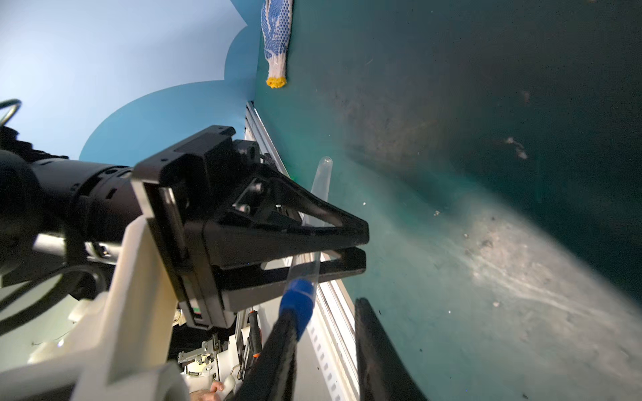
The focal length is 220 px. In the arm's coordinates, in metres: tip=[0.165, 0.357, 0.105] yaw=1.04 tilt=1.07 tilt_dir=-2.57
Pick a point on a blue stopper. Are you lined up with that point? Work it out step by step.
Blue stopper: at (299, 295)
Spot straight below the gripper: (322, 315)
Error right in the picture ≈ -0.003 m
Error up in the picture ≈ 0.009 m
Picture right, in the arm's axes = (cos(yaw), sin(yaw)) = (cos(1.04), sin(1.04)) = (0.506, 0.862)
Picture up, in the arm's axes = (-sin(yaw), cos(yaw)) = (-0.862, 0.506)
Move = error right · picture right + error up · picture up = -0.003 · (0.506, 0.862) + 0.009 · (-0.862, 0.506) = (-0.009, 0.002) m
Target = tip + move = (0.165, 0.357) + (-0.009, 0.002) = (0.156, 0.359) m
Length of the move = √((-0.009)² + 0.002²) = 0.009 m
Lined up (within 0.02 m)? 0.009 < 0.02, so yes
